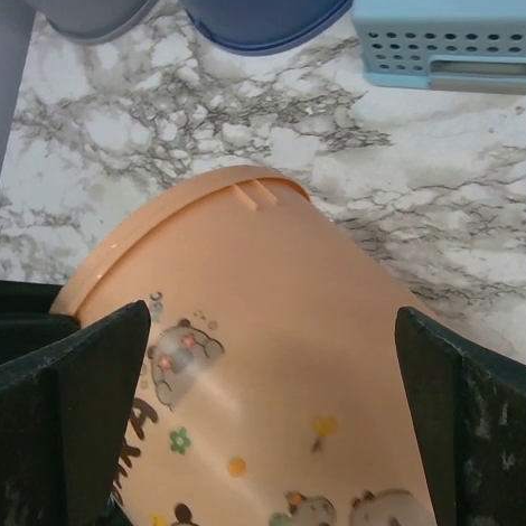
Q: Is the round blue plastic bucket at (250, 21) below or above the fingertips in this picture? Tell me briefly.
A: In the picture, the round blue plastic bucket at (250, 21) is above the fingertips.
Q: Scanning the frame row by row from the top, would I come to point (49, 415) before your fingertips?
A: No.
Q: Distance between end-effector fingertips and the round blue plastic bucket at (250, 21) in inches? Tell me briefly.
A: Approximately 14.4 inches.
